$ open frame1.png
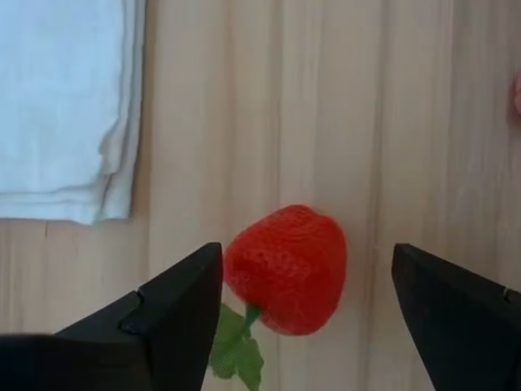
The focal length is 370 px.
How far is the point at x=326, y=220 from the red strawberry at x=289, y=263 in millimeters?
Approximately 26 mm.
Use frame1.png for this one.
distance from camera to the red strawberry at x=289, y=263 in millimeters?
Approximately 112 mm.
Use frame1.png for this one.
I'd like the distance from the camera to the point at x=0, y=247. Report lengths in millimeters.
Approximately 195 mm.
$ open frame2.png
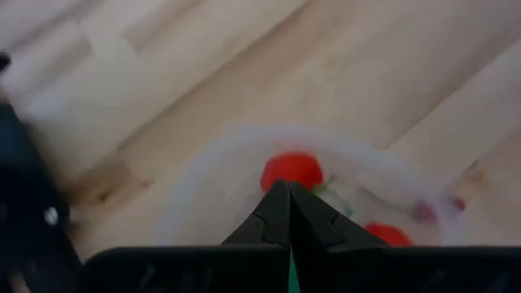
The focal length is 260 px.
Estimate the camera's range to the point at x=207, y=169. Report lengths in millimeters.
Approximately 210 mm.
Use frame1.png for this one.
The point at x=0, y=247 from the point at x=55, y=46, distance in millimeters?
Approximately 106 mm.
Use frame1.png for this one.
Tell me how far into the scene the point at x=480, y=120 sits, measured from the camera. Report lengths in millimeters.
Approximately 127 mm.
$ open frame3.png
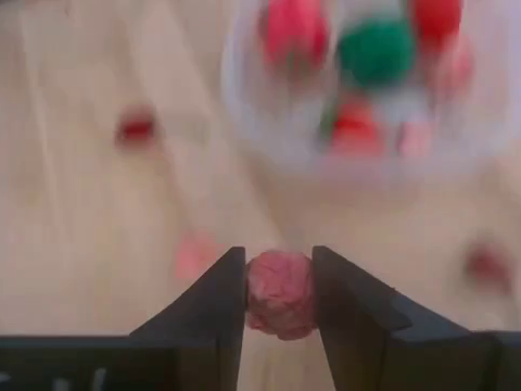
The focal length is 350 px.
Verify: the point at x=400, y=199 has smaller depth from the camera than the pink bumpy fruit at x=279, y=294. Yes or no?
No.
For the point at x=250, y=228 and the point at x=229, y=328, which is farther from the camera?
The point at x=250, y=228.
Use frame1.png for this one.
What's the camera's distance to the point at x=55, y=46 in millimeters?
Approximately 175 mm.
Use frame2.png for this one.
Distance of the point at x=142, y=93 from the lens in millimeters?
Approximately 230 mm.
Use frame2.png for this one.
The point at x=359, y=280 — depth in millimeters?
Approximately 44 mm.
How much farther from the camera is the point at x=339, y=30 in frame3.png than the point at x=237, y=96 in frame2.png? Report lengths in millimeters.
51 mm.
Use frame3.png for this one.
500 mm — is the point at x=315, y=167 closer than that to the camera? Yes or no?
Yes.
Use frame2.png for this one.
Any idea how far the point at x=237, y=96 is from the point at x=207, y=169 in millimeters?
Approximately 65 mm.
